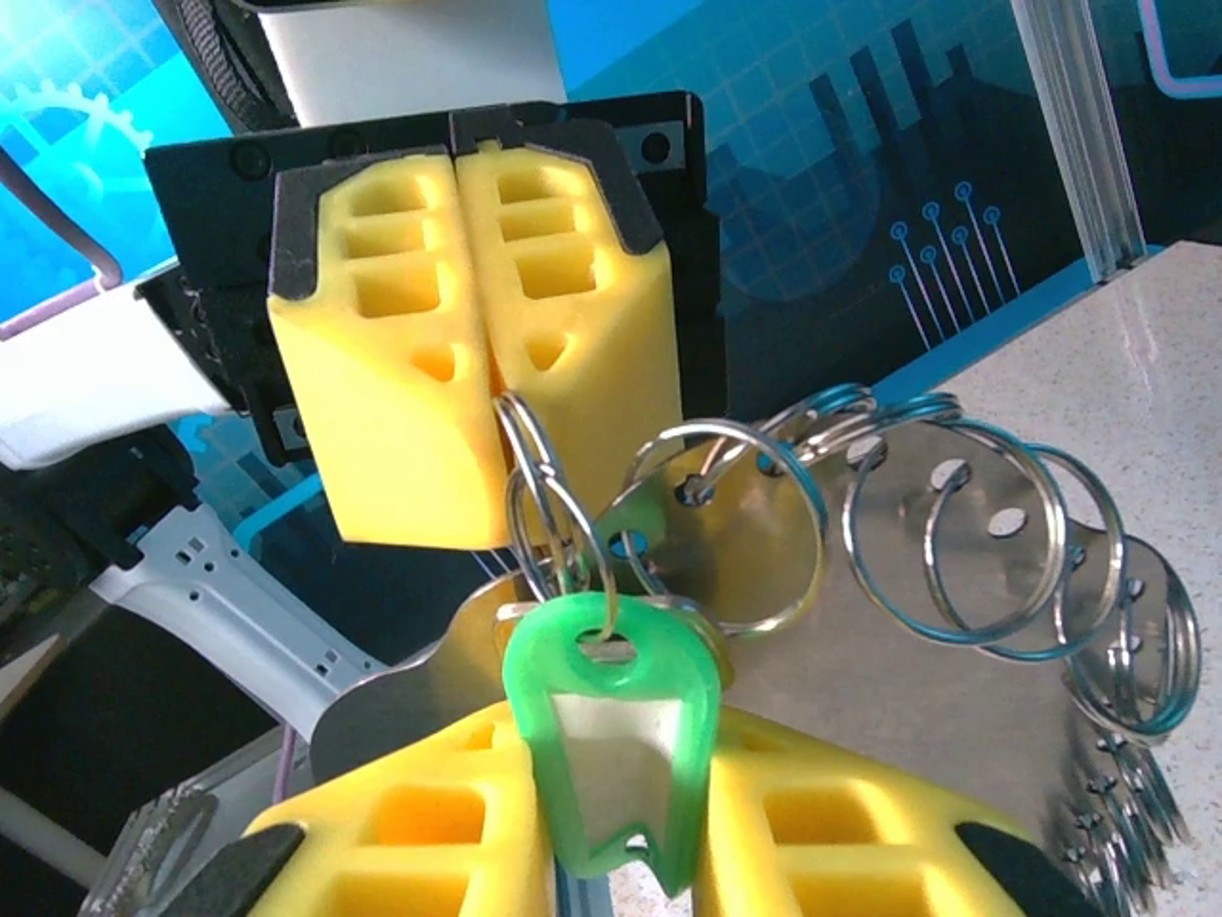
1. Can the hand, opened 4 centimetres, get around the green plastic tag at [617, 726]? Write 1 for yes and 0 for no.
1
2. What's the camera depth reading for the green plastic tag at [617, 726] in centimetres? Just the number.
7.2
